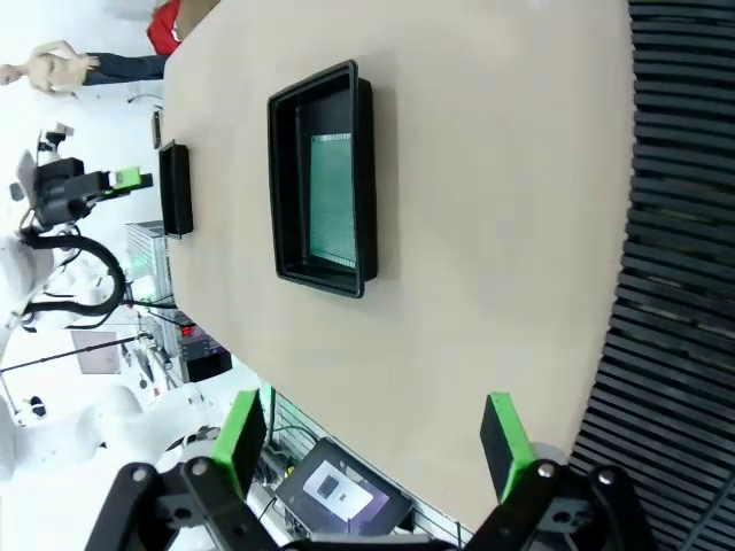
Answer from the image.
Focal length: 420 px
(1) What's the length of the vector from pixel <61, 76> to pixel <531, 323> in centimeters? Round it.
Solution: 321
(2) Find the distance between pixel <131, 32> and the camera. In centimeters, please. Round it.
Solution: 256
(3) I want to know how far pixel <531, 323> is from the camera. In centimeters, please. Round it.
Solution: 25
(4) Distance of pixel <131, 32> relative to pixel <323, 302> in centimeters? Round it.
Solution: 360
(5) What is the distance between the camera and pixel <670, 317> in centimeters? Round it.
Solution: 16
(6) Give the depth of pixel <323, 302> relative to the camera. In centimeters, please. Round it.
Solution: 42
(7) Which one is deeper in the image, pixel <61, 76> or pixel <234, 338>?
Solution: pixel <61, 76>
